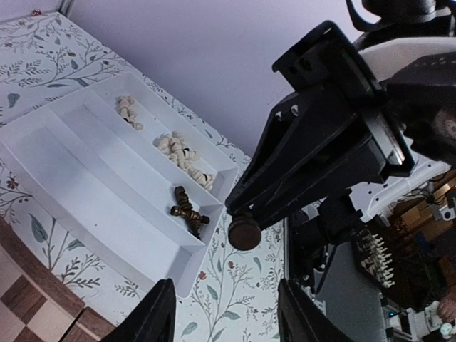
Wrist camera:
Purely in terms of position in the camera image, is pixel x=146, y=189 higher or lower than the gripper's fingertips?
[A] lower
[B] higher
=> B
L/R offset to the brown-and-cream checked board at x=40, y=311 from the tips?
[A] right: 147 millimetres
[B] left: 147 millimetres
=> B
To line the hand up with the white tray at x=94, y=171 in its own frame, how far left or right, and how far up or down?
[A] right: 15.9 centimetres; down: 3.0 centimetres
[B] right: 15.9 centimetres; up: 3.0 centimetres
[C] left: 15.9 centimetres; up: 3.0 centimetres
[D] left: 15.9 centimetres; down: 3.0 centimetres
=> D
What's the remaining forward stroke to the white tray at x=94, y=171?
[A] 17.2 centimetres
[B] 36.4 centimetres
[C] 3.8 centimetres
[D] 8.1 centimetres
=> A
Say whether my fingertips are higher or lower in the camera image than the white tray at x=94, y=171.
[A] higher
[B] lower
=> B
